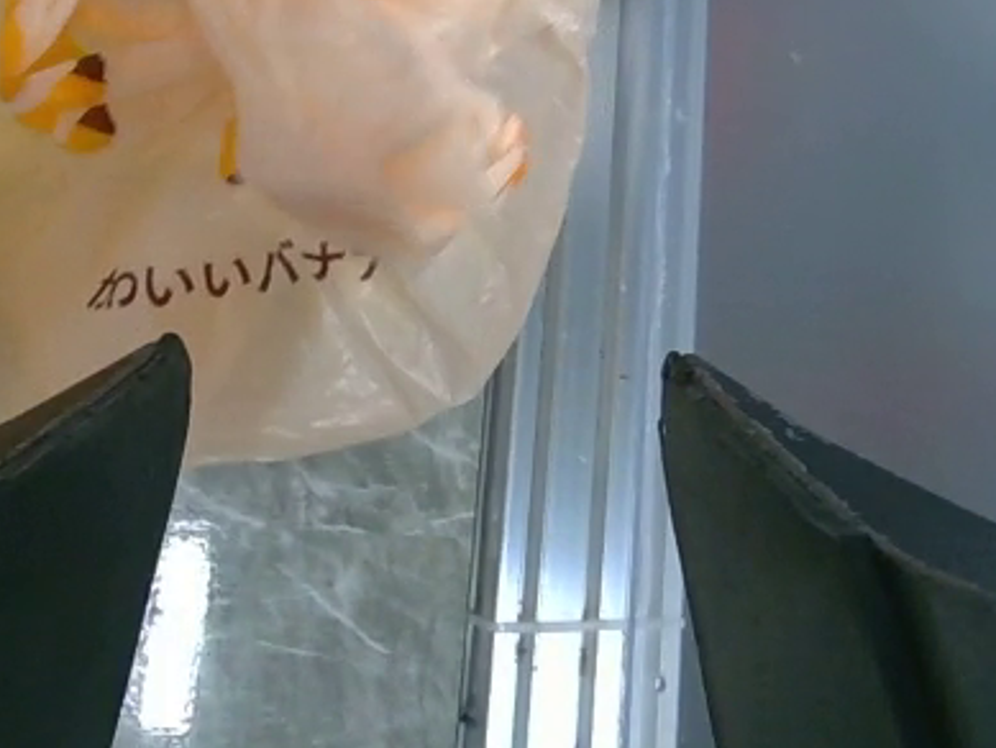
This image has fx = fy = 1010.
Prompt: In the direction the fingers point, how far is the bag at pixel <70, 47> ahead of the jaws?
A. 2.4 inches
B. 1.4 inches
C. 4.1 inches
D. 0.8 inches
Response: A. 2.4 inches

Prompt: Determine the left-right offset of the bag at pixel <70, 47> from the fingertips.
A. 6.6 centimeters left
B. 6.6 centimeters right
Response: A. 6.6 centimeters left

